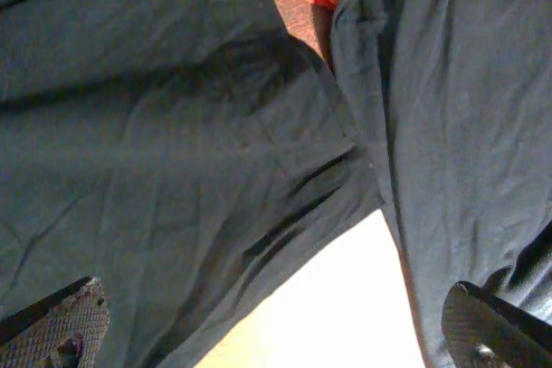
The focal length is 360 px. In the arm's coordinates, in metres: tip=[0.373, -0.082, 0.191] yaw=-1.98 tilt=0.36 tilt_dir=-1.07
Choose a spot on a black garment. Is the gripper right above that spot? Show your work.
Black garment: at (454, 49)
Spot straight below the gripper: (218, 172)
Offset right in the image ≈ 0.192 m
Offset up in the image ≈ 0.100 m
Image right, in the arm's axes = (cos(yaw), sin(yaw)) = (cos(-1.98), sin(-1.98)) = (-0.398, -0.917)
Image up, in the arm's axes = (-sin(yaw), cos(yaw)) = (0.917, -0.398)
Move = offset right × image right + offset up × image up = 0.192 × (-0.398, -0.917) + 0.100 × (0.917, -0.398) = (0.015, -0.216) m
Target = tip + move = (0.373, -0.082) + (0.015, -0.216) = (0.388, -0.298) m
Length of the move = √(0.015² + (-0.216)²) = 0.217 m
Lined up (within 0.02 m)? 0.217 ≥ 0.02, so no
